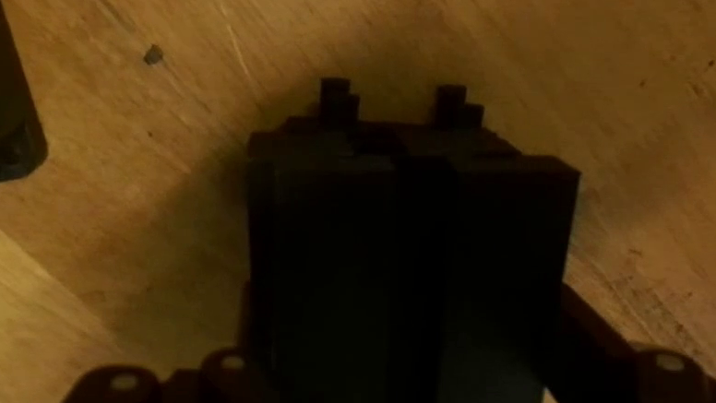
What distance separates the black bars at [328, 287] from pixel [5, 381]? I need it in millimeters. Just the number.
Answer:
158
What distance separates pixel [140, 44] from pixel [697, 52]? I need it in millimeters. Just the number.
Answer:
165
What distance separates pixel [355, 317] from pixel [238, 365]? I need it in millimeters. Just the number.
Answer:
34
